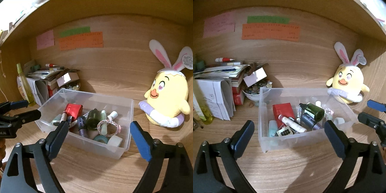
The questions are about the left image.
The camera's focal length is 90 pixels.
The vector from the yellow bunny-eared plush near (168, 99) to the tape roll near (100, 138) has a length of 8.0 inches.
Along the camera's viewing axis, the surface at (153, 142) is 2.5 inches out.
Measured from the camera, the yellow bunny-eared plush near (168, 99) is 7.1 inches away.
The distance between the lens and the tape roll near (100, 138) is 8.6 inches.
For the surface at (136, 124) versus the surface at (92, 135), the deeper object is the surface at (92, 135).
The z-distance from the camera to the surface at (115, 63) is 12.9 inches.
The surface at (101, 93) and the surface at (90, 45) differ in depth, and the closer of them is the surface at (90, 45).
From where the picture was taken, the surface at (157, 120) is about 7.3 inches away.
